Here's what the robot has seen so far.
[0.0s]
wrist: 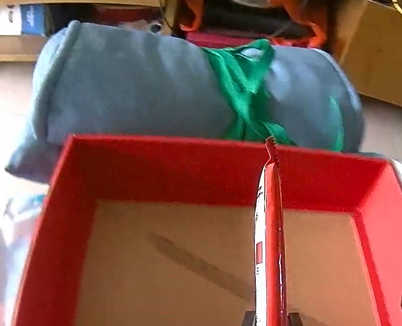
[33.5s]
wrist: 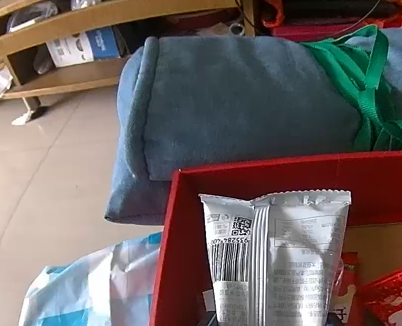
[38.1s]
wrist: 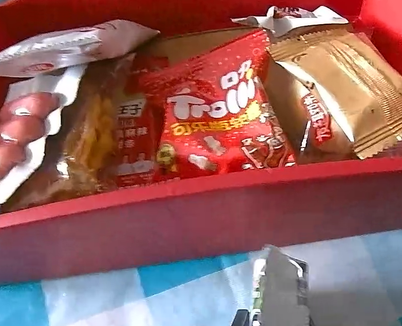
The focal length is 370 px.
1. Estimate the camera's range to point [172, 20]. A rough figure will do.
26 centimetres
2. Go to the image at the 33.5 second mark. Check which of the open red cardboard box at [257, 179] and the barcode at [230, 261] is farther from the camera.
the open red cardboard box
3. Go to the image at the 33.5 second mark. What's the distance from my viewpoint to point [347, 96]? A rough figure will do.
31 centimetres
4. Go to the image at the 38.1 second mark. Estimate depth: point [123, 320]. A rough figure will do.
17 centimetres
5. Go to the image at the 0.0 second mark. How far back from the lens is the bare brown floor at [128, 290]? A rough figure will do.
27 centimetres
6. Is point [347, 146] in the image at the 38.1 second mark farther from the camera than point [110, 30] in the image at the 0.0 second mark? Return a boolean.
false
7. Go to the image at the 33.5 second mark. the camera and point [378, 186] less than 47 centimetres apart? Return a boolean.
true
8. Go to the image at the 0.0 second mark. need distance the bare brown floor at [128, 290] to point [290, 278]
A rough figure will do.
13 centimetres
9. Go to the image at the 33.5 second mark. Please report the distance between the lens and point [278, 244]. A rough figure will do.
14 centimetres
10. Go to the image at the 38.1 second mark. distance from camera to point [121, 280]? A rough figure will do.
18 centimetres
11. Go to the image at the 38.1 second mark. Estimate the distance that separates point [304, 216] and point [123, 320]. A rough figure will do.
10 centimetres
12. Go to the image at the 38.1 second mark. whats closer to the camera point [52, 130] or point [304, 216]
point [304, 216]
